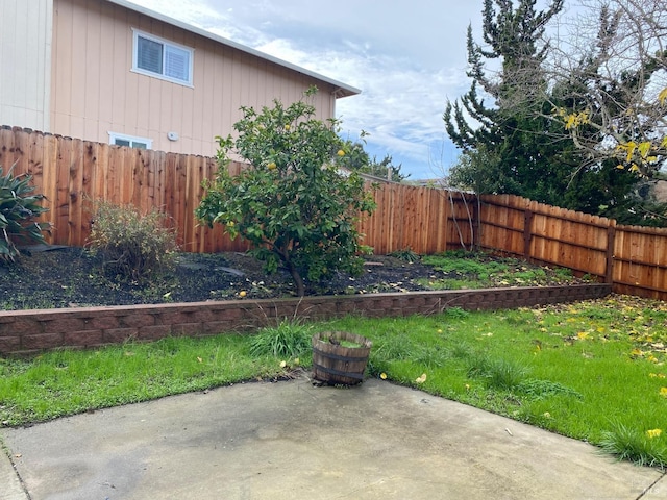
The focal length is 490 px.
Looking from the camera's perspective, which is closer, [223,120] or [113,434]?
[113,434]

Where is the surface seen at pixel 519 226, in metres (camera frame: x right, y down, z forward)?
(4.50, -0.57, 11.90)

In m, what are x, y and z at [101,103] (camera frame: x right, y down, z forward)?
(-4.98, -3.14, 10.56)

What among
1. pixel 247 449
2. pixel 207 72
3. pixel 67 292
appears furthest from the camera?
pixel 207 72

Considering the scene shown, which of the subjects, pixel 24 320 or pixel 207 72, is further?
pixel 207 72

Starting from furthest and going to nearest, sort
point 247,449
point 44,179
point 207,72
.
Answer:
point 207,72 > point 44,179 > point 247,449

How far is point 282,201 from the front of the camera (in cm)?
598

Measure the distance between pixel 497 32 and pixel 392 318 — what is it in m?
11.4

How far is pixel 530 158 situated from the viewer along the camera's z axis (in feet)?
45.1

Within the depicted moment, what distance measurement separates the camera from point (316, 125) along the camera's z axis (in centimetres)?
620

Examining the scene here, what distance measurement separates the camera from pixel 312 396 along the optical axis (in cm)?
416

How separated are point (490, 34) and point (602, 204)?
6138 millimetres

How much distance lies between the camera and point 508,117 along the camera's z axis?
13195mm

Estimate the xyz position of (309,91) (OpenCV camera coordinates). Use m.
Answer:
(-0.32, -2.10, 6.50)

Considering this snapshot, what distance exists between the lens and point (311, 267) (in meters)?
6.30

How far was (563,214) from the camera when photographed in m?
11.3

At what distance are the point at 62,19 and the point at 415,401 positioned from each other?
10.3 m

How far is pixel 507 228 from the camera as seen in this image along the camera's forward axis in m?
12.1

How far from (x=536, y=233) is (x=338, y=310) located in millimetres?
7091

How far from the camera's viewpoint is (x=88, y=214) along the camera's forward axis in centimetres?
664

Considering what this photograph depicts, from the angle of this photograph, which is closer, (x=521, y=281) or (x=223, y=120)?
(x=521, y=281)

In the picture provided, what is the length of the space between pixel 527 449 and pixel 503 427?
0.36 metres

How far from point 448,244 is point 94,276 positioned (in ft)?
27.7
